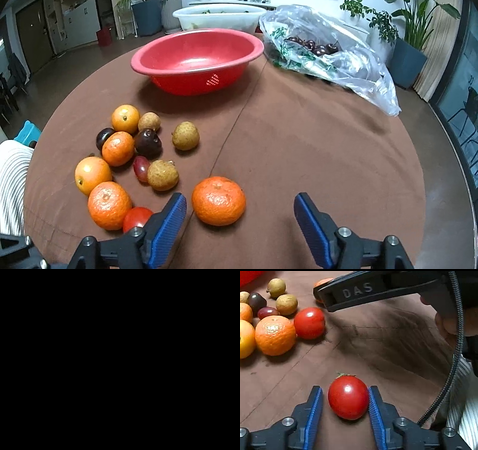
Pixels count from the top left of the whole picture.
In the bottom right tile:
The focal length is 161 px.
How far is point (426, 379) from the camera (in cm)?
13.7
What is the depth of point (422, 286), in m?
0.066
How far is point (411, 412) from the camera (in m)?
0.117
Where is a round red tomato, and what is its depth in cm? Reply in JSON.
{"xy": [348, 397], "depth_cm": 10.3}
